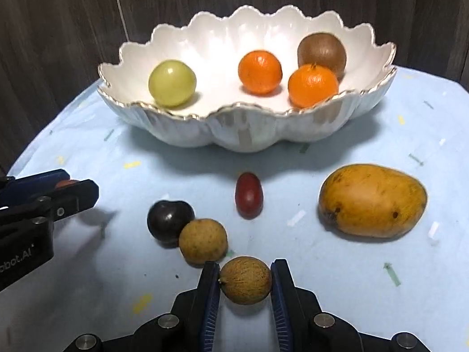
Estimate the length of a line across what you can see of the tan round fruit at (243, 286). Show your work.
True size ~ 2.2 cm
Edges: (242, 305), (247, 256)
Size in the image = sqrt((247 - 242)**2 + (305 - 256)**2) = 49 px
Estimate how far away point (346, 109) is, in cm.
15.6
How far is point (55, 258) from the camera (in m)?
0.164
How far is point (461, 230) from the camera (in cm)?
14.9
